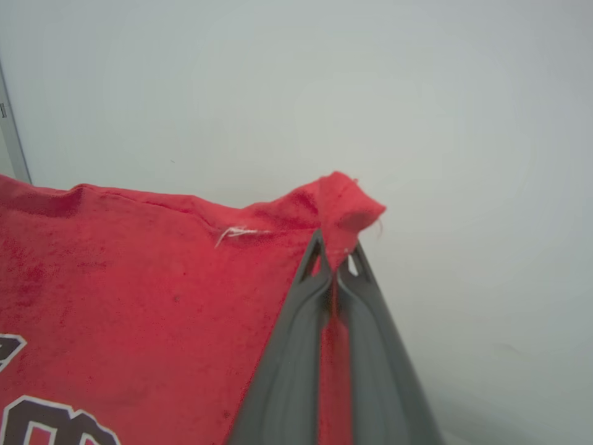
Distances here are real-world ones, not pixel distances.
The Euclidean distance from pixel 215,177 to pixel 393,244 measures 0.34 m.
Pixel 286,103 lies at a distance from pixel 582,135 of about 0.37 m.
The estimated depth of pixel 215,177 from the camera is 0.57 m.
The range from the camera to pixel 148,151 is 0.64 m.
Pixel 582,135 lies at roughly 0.29 m from the camera.
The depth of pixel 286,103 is 0.45 m.
